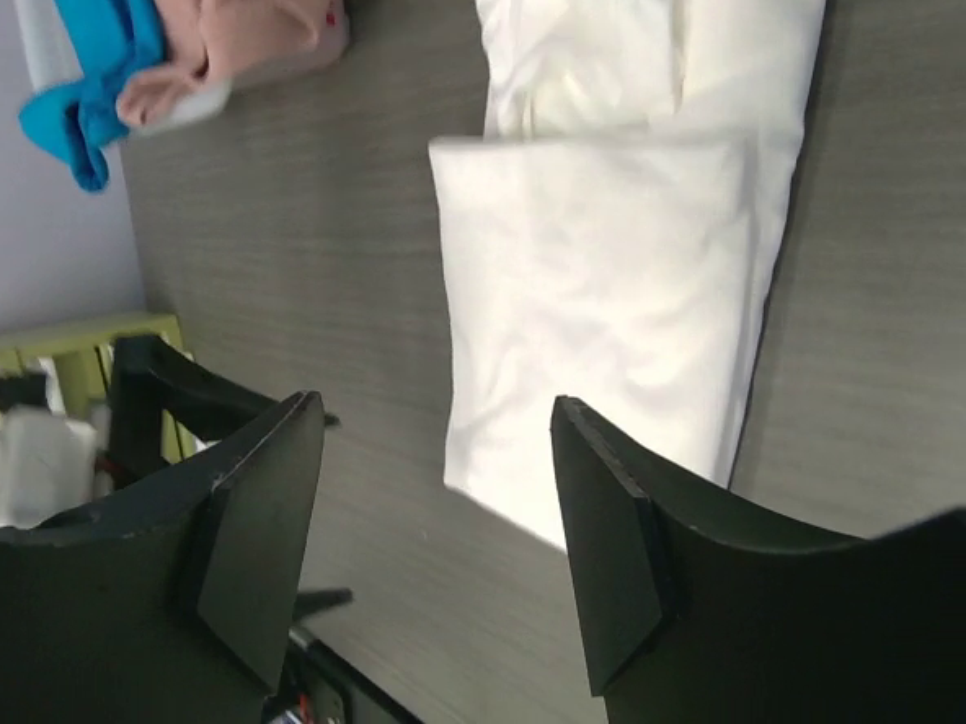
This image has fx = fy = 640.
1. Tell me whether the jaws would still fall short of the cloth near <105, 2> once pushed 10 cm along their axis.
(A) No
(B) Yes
(B)
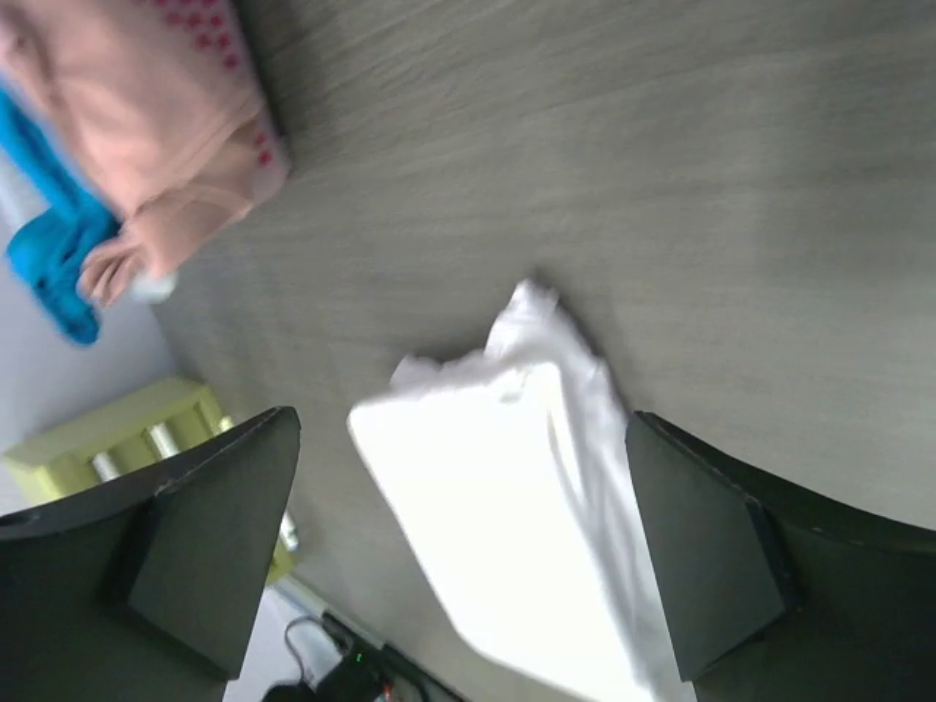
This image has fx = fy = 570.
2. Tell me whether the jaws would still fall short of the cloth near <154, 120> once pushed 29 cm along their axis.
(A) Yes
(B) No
(B)
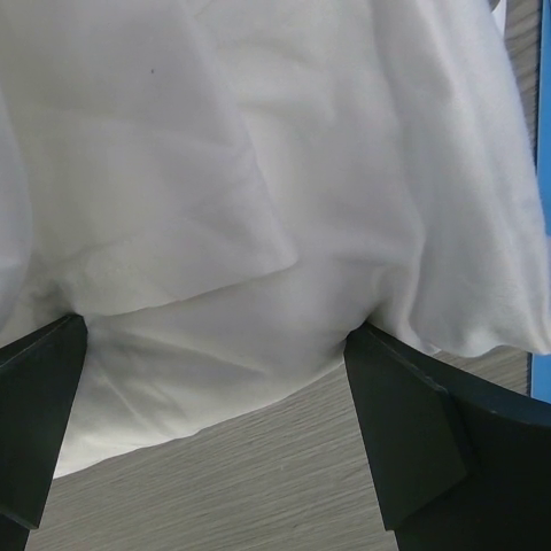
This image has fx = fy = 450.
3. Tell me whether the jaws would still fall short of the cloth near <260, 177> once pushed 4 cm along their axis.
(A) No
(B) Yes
(A)
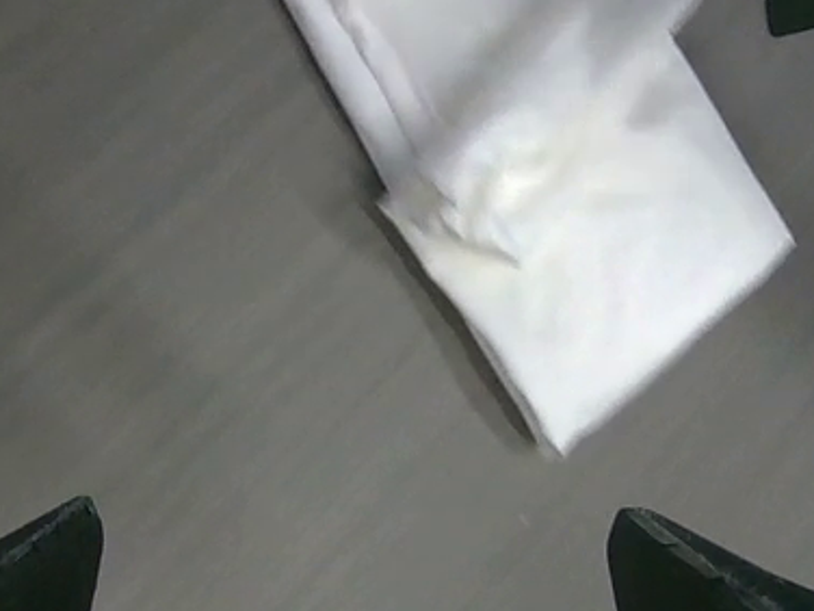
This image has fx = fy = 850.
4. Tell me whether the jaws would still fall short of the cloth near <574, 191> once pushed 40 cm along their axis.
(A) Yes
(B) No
(B)
